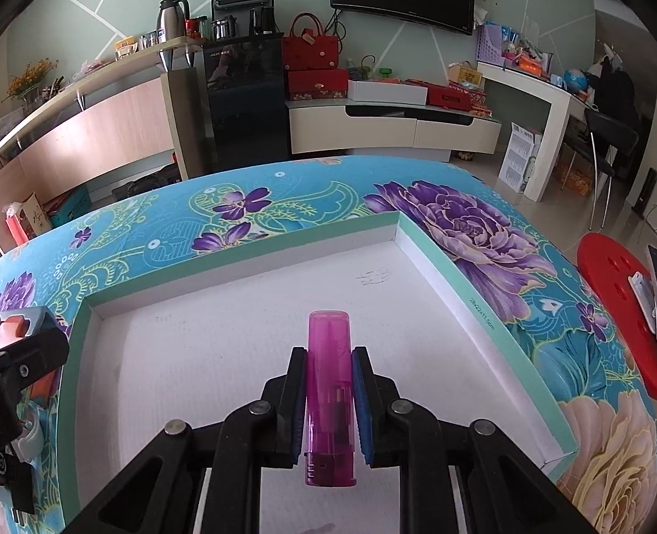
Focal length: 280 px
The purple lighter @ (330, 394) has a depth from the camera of 10.5cm.
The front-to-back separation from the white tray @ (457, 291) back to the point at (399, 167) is 17.8cm.
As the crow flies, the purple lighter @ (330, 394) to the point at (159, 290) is 16.7cm.
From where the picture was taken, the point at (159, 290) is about 19.1cm away.
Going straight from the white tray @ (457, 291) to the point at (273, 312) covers 13.3cm.
